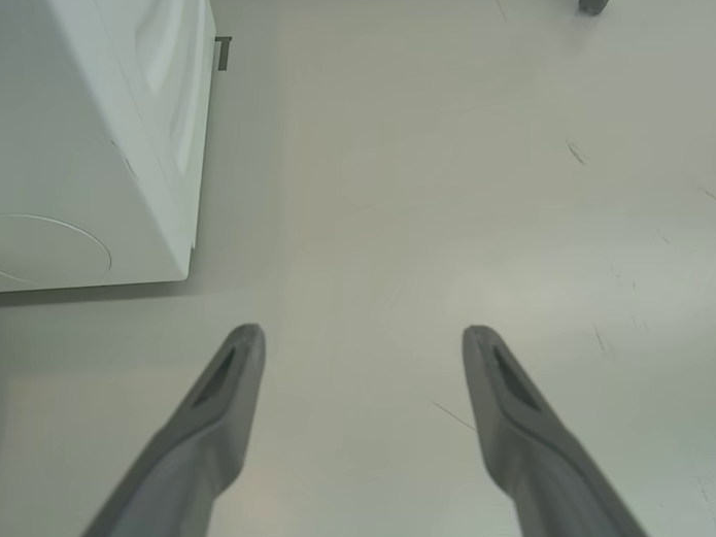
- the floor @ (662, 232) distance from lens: 60.8 centimetres.
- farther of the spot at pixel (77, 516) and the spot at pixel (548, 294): The spot at pixel (548, 294).
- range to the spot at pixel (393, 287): 54.8 centimetres.
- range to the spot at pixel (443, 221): 61.0 centimetres.
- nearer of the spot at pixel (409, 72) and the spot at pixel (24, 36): The spot at pixel (24, 36).
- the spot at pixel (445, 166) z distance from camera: 66.8 centimetres.
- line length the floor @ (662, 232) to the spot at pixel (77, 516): 68.0 centimetres.
